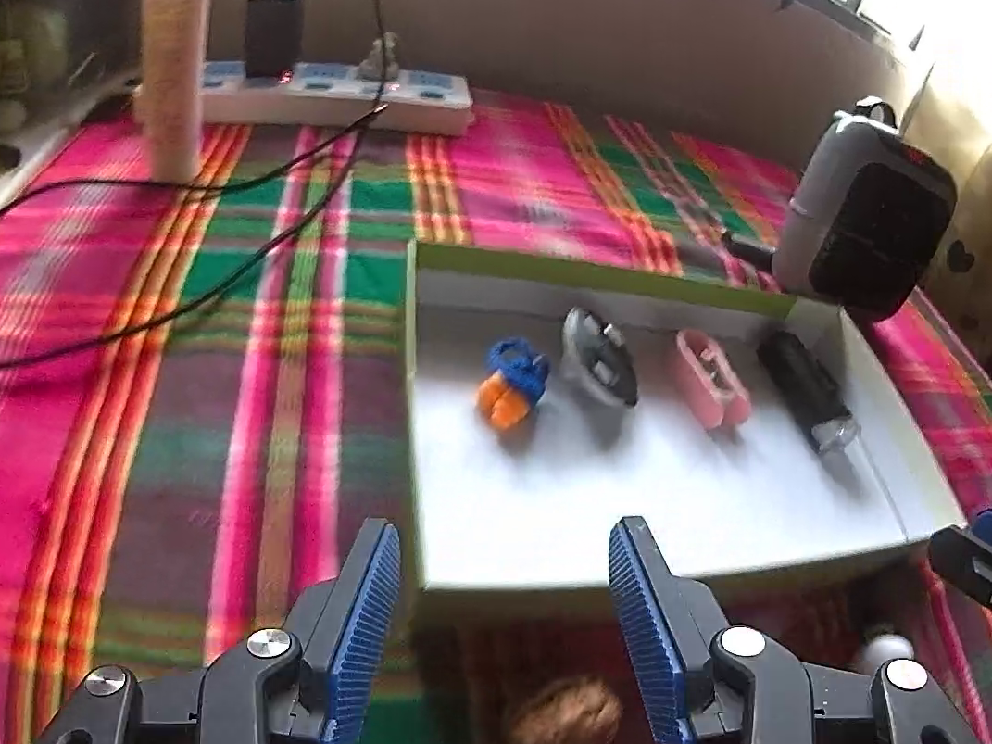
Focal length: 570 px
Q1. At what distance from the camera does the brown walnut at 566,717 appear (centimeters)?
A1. 12.4 centimeters

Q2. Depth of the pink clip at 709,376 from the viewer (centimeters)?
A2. 24.7 centimeters

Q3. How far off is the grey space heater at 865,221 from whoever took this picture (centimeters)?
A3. 29.0 centimeters

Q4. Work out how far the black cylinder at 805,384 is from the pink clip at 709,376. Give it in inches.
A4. 2.3 inches

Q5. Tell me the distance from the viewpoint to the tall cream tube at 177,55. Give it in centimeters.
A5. 22.6 centimeters

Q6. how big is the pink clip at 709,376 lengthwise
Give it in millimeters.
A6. 50 millimeters

